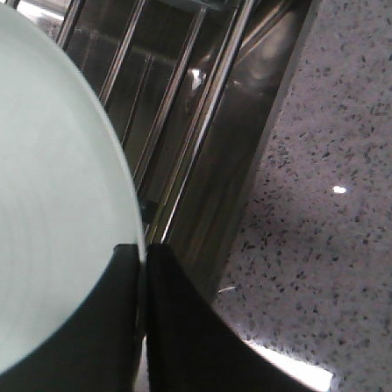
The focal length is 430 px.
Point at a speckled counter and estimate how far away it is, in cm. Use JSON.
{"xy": [337, 145], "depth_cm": 18.6}
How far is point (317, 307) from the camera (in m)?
0.181
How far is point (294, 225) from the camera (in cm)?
18.2
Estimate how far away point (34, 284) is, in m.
0.146
